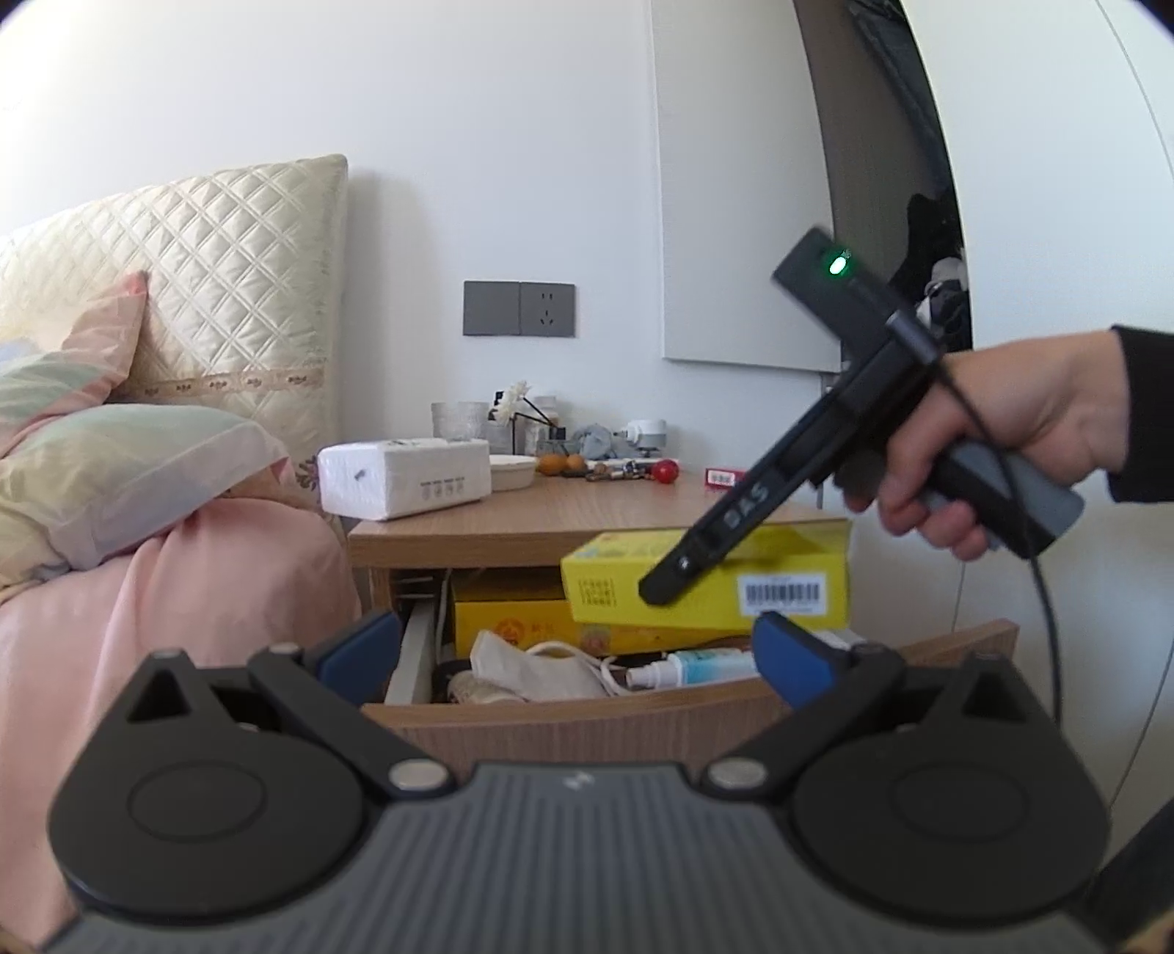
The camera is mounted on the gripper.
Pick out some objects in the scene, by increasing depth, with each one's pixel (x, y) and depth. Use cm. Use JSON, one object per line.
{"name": "white tissue pack", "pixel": [384, 480], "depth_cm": 39.2}
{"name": "white cable", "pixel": [602, 669], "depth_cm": 39.5}
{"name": "white blue tube", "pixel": [682, 668], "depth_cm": 39.9}
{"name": "white bowl", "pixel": [508, 472], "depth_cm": 57.4}
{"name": "small red box", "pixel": [715, 478], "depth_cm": 60.3}
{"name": "red ball", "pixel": [664, 471], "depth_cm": 64.0}
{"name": "clear glass cup", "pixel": [458, 420], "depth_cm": 69.7}
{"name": "small orange fruit", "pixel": [552, 464], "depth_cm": 70.6}
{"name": "gray wall socket", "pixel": [491, 308], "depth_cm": 78.8}
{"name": "gray wall socket", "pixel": [546, 309], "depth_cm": 80.7}

